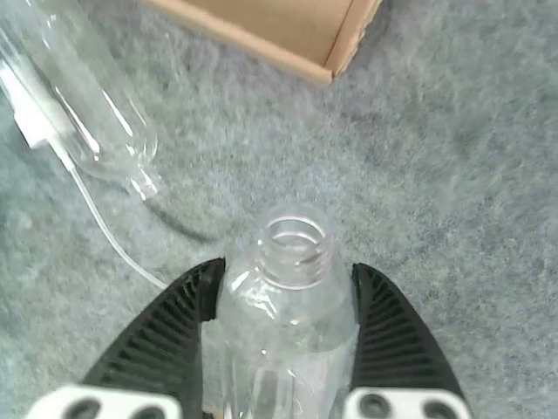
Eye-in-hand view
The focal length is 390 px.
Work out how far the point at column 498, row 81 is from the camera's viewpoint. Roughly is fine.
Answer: 23 centimetres
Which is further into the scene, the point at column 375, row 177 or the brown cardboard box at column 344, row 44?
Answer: the point at column 375, row 177
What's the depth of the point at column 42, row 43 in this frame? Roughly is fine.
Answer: 21 centimetres
